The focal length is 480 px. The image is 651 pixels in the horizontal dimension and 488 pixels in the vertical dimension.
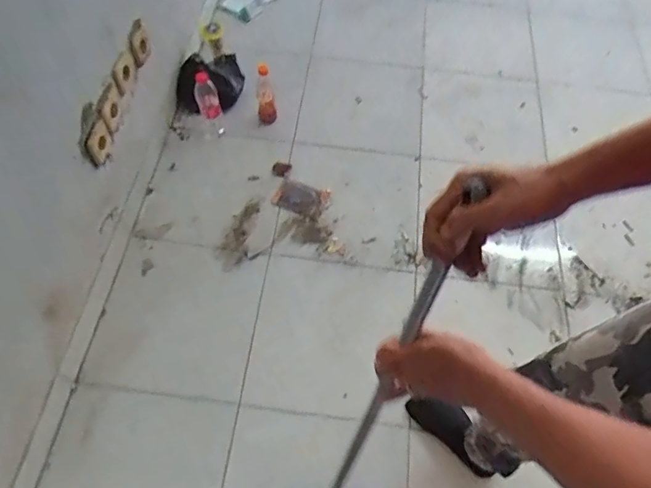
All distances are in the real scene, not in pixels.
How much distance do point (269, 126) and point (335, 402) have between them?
85.4cm

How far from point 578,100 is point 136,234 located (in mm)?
1532

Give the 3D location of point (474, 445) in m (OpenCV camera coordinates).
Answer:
(0.300, 0.407, 0.960)

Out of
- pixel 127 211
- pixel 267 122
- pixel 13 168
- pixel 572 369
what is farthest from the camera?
pixel 267 122

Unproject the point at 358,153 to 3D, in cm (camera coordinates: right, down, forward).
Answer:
(10.6, -29.2, 152.6)

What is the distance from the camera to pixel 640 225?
1.368 m

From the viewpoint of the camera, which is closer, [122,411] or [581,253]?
[122,411]

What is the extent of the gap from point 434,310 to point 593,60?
119.0 centimetres

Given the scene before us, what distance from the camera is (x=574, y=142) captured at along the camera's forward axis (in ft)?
5.125

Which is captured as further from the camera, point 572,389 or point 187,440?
point 187,440

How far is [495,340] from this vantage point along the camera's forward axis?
123.7 centimetres

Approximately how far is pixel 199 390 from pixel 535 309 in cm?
90.6

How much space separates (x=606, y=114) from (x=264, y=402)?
1503 mm

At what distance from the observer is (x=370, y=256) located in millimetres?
1322

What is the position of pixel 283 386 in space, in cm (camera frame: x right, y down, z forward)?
(-10.0, 34.3, 114.5)

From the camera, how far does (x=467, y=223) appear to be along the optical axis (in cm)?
42.6

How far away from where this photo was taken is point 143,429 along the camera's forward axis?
1.139m

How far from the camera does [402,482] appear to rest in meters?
1.051

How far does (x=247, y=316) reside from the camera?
1.290 m

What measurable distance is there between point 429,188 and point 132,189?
0.852 metres

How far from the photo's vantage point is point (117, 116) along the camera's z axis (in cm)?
109.5

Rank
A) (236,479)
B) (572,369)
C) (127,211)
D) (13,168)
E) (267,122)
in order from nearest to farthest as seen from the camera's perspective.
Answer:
1. (572,369)
2. (13,168)
3. (236,479)
4. (127,211)
5. (267,122)
